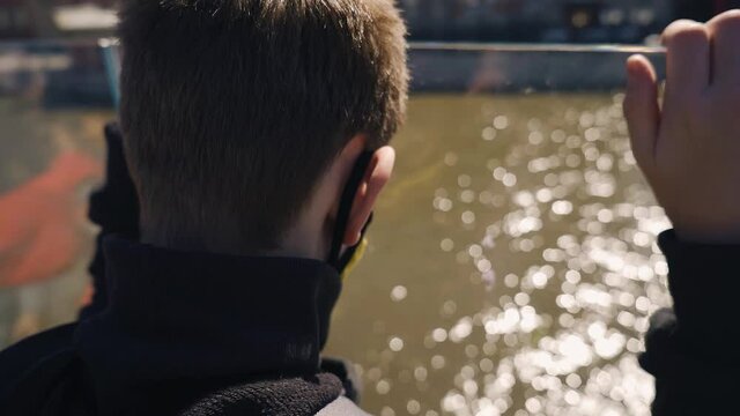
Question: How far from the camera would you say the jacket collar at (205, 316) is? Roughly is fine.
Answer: About 73 centimeters

